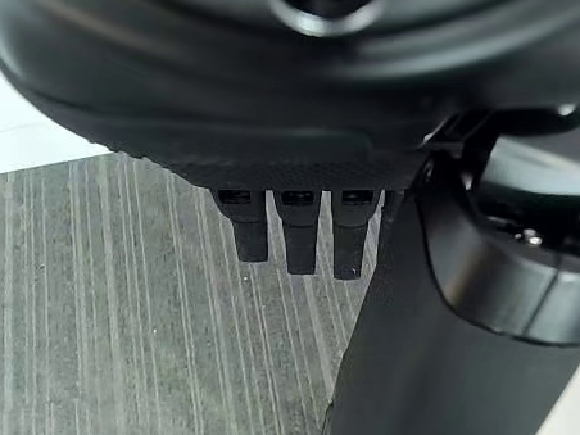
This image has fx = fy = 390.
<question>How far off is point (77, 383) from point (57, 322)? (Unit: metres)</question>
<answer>Straight line: 0.10 m.</answer>
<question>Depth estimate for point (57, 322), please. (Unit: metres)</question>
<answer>Around 0.61 m.</answer>
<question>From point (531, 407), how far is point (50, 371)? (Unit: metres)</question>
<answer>Around 0.67 m.</answer>
